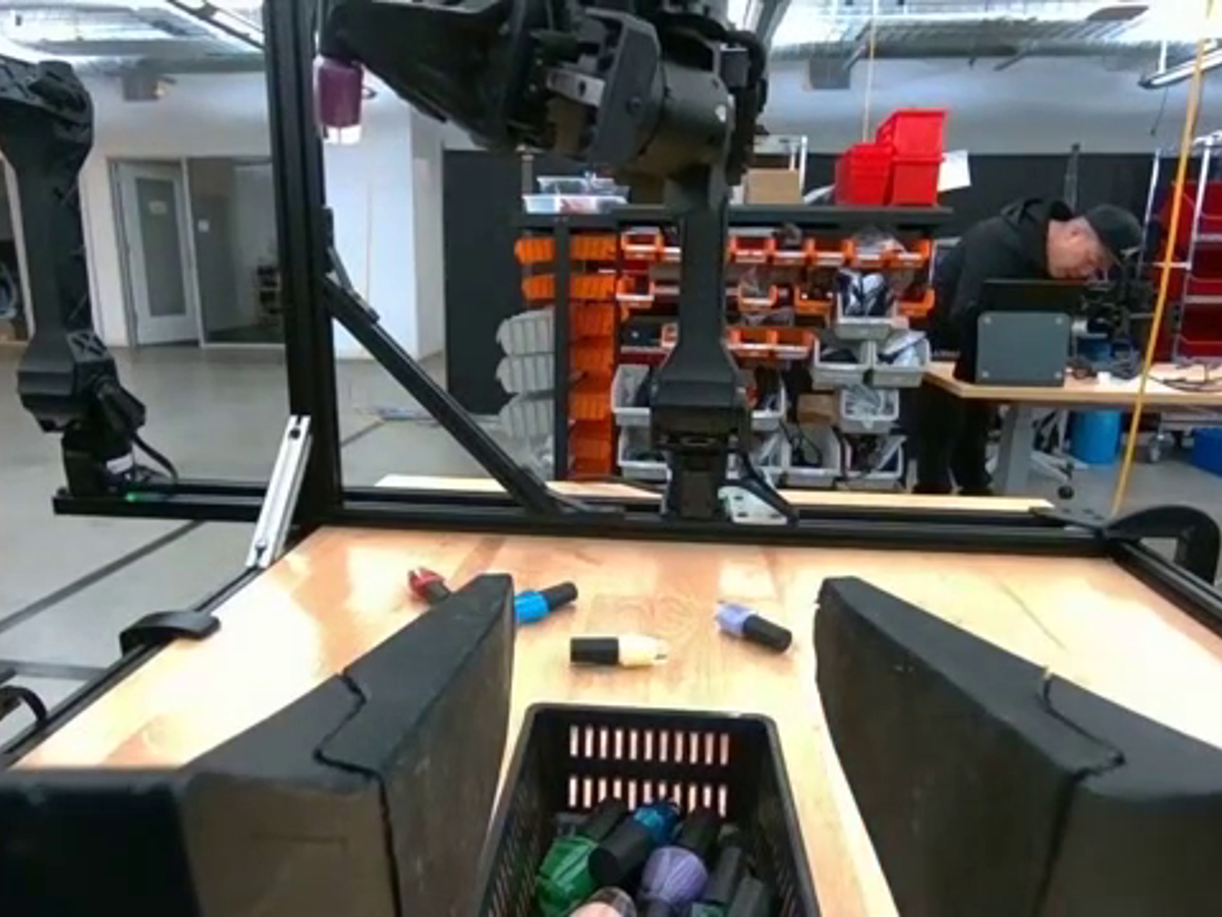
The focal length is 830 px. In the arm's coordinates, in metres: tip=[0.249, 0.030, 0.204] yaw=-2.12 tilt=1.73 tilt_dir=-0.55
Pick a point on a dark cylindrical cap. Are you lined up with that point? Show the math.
Dark cylindrical cap: at (617, 857)
Spot straight below the gripper: below the picture
Error right in the picture ≈ 0.008 m
Error up in the picture ≈ 0.197 m
Picture right, in the arm's axes = (cos(yaw), sin(yaw)) = (cos(-2.12), sin(-2.12)) = (-0.522, -0.853)
Picture up, in the arm's axes = (-sin(yaw), cos(yaw)) = (0.853, -0.522)
Move = error right × picture right + error up × picture up = 0.008 × (-0.522, -0.853) + 0.197 × (0.853, -0.522) = (0.164, -0.110) m
New position = tip + move = (0.249, 0.030) + (0.164, -0.110) = (0.413, -0.080) m
Length of the move = √(0.164² + (-0.110)²) = 0.197 m
Lined up (within 0.02 m)? 0.197 ≥ 0.02, so no
